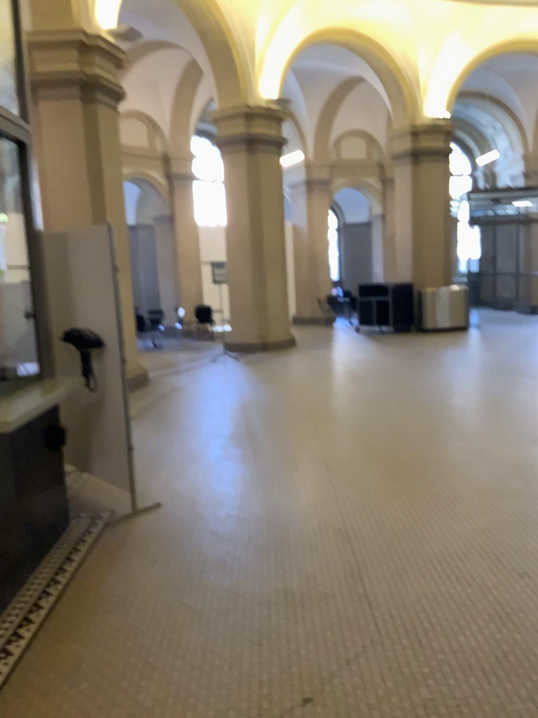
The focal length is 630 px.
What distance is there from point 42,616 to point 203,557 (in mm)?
863

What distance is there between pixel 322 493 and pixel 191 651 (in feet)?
5.99

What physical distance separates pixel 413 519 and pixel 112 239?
2.60 meters

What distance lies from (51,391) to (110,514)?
3.07ft

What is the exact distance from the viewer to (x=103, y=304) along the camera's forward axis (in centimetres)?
412

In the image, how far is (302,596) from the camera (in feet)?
9.82

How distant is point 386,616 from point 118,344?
246cm

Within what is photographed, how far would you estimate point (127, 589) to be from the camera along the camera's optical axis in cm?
314

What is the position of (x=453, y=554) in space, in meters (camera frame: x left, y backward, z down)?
(-0.98, -3.33, 1.04)

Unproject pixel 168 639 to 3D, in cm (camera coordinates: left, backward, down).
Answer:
(43, -270, 120)

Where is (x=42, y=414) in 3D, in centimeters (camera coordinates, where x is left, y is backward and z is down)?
(134, -373, 33)

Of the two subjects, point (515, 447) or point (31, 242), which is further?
point (515, 447)

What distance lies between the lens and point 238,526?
3845 millimetres

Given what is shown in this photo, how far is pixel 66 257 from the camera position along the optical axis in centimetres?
453

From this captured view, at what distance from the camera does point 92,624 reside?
2849 mm

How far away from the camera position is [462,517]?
12.4ft

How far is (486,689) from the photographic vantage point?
2312 millimetres

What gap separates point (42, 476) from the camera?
3.70 m

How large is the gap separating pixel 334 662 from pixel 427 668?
1.18 feet
